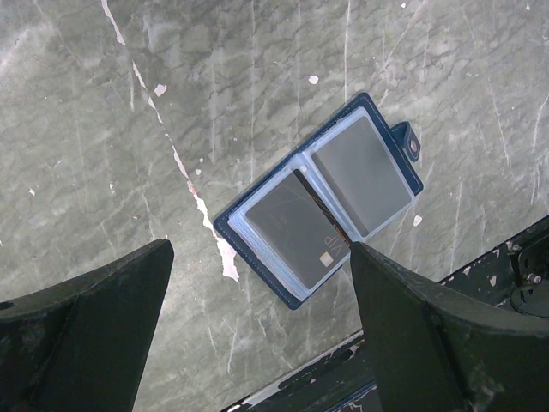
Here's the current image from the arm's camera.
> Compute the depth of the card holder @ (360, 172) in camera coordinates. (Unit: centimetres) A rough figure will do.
27 cm
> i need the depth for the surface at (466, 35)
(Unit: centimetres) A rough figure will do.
29 cm
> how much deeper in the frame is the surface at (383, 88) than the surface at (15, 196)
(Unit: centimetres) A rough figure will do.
6 cm
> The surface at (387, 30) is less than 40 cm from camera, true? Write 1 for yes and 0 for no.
1
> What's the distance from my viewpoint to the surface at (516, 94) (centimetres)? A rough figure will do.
32 cm
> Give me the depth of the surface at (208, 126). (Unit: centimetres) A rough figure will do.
24 cm
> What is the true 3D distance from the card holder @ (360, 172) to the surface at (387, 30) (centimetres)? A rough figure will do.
11 cm
